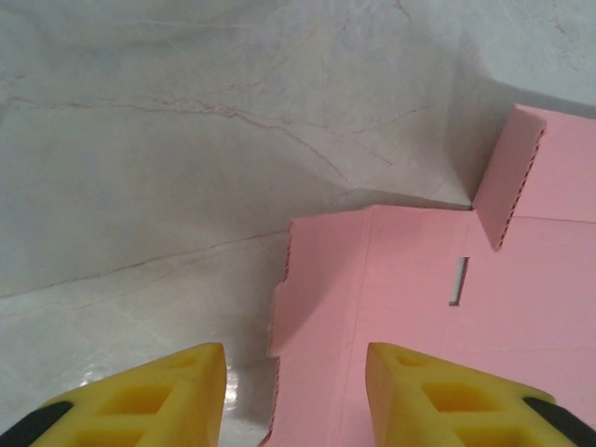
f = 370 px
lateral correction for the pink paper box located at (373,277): right
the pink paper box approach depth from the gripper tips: 42 mm
